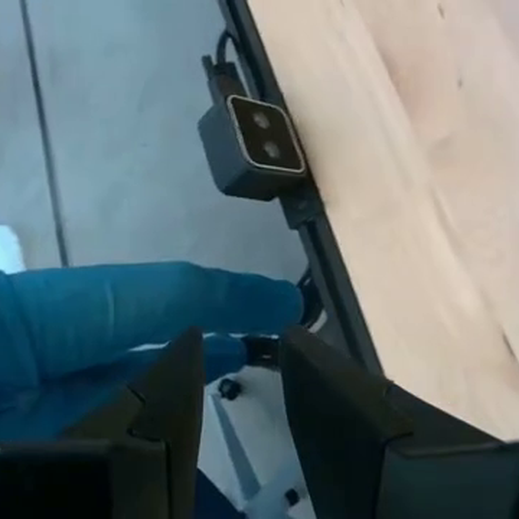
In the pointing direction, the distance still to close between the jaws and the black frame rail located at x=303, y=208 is 14.7cm.
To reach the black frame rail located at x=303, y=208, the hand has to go right.
